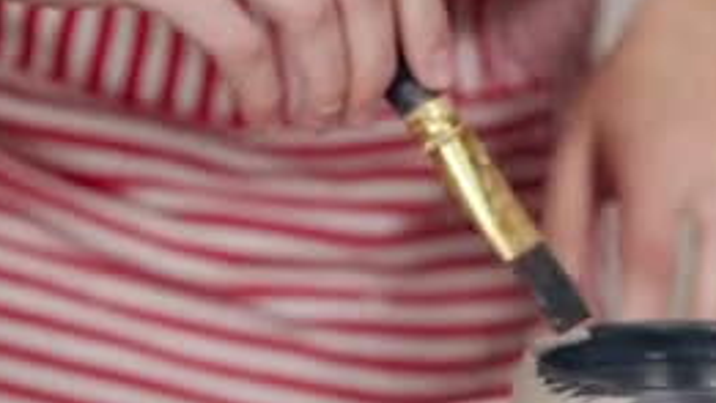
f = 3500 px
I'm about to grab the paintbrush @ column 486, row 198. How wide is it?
0.6 inches

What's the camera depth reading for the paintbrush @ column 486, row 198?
44.4 inches

